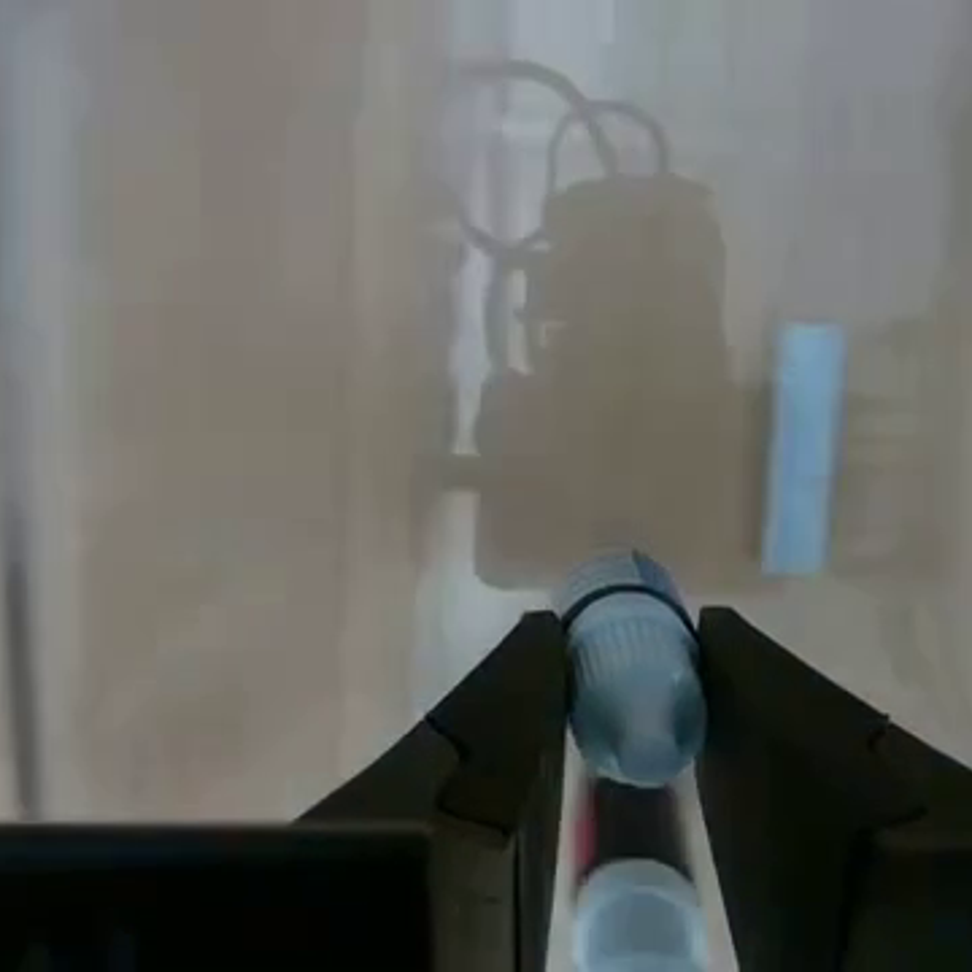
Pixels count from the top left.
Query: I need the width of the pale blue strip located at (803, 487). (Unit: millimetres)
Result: 11 mm
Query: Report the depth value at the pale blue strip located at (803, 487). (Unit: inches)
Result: 5.5 in
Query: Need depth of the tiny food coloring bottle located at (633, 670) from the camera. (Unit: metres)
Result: 0.093 m
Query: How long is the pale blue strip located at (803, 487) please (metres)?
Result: 0.040 m
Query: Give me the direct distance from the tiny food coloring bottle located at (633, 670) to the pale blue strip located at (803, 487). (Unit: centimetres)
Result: 6.0 cm
